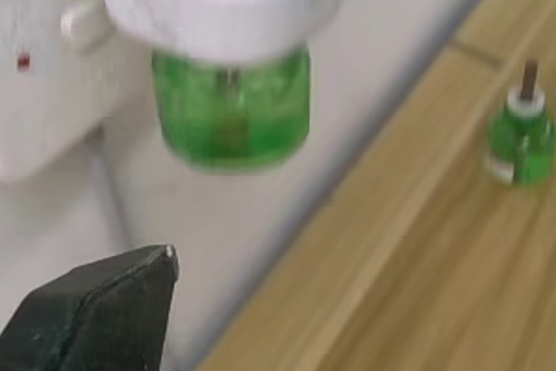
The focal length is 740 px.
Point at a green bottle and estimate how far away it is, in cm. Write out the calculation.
Pixel: (227, 117)
Edges: (157, 111), (307, 107)
Size in the image = sqrt((307 - 157)^2 + (111 - 107)^2) = 150 px
Actual size: about 4.0 cm
Depth = focal length * actual size / size in the image = 740 * 4.0 / 150 = 19.7 cm
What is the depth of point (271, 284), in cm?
42.1
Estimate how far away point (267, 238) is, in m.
0.422
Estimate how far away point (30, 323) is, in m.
0.074
